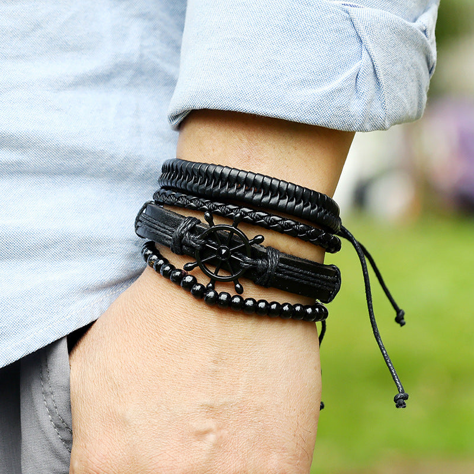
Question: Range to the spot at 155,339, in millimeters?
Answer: 266mm from the camera.

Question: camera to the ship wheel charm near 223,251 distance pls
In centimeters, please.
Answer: Around 26.3cm.

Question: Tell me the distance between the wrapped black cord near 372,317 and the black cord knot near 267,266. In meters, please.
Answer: The distance is about 0.054m.

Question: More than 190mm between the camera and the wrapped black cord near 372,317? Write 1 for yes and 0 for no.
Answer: 1

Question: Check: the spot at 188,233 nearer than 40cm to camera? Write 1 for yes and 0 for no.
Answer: 1

